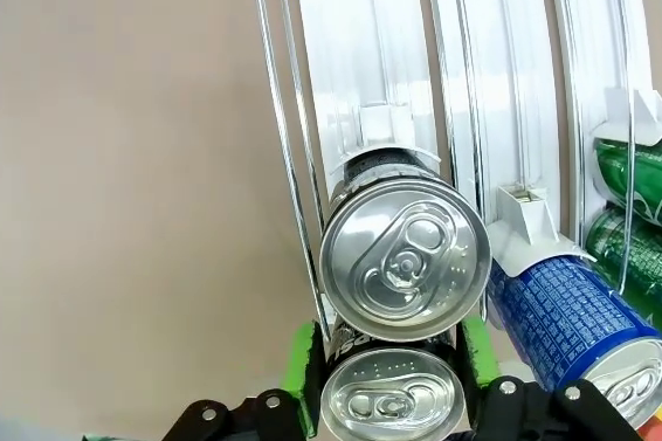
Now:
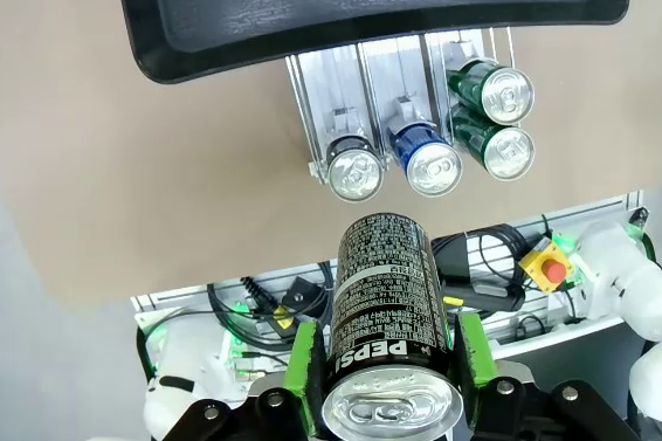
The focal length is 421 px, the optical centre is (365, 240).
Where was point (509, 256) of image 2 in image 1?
hidden
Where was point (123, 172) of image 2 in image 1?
[18, 260]
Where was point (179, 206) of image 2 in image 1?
[97, 330]
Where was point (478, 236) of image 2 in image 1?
hidden
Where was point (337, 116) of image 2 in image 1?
hidden
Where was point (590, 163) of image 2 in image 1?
out of view
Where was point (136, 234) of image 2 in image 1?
[44, 354]
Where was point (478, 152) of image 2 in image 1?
out of view
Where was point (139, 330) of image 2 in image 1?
out of view
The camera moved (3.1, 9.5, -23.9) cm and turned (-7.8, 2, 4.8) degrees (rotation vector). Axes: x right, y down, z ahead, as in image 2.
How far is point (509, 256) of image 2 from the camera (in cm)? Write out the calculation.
In image 1: hidden, so can't triangulate
Estimated depth ≈ 77.2 cm
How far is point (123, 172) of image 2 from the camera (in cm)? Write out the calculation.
In image 1: (18, 260)
Lens distortion: too large to triangulate
Estimated depth ≈ 49.0 cm
